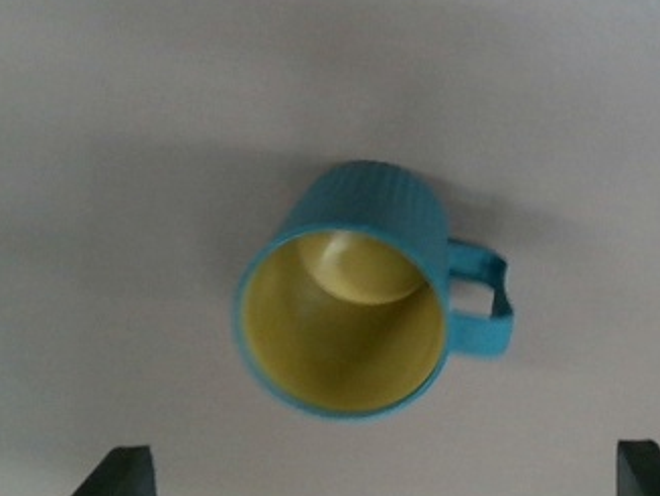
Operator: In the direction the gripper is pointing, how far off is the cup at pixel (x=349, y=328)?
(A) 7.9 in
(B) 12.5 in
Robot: (A) 7.9 in
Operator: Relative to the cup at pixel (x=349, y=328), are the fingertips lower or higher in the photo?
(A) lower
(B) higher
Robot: (A) lower
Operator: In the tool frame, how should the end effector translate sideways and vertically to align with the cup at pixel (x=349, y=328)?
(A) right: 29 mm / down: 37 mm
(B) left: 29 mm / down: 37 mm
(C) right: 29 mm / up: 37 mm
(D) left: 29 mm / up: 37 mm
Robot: (B) left: 29 mm / down: 37 mm
